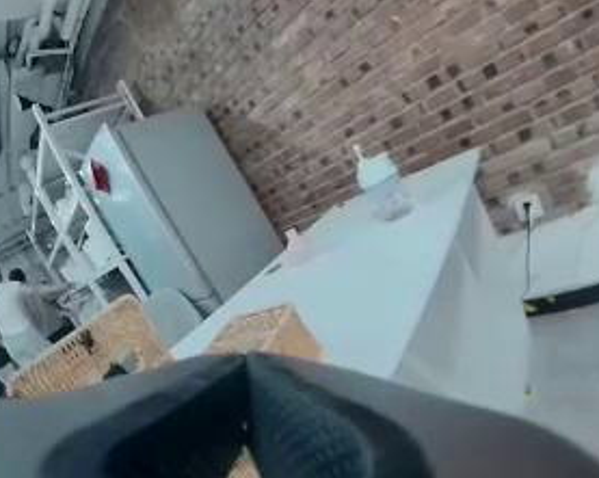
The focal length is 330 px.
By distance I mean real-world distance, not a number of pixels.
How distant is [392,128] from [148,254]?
117.6cm

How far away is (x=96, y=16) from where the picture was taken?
1.633m

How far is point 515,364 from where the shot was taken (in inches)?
36.63

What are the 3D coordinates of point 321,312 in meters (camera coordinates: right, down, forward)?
(0.040, 0.134, 0.602)

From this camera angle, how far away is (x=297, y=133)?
1382mm

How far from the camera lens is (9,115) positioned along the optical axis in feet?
6.651

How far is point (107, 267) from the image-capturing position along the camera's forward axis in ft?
5.570

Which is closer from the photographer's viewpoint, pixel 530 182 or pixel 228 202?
pixel 530 182

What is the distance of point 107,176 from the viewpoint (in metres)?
1.281

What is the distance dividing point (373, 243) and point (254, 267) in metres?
0.854

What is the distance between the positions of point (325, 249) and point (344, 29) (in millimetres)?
803

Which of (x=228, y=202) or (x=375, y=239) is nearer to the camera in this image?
(x=375, y=239)

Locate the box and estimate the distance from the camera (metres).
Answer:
(269,332), 0.442 metres

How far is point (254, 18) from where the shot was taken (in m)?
1.181

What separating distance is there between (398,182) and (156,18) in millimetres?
1595

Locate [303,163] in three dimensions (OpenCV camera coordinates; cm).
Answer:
(2.3, -33.7, 144.5)

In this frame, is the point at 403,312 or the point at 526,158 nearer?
the point at 403,312

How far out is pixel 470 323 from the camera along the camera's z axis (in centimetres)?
73.0
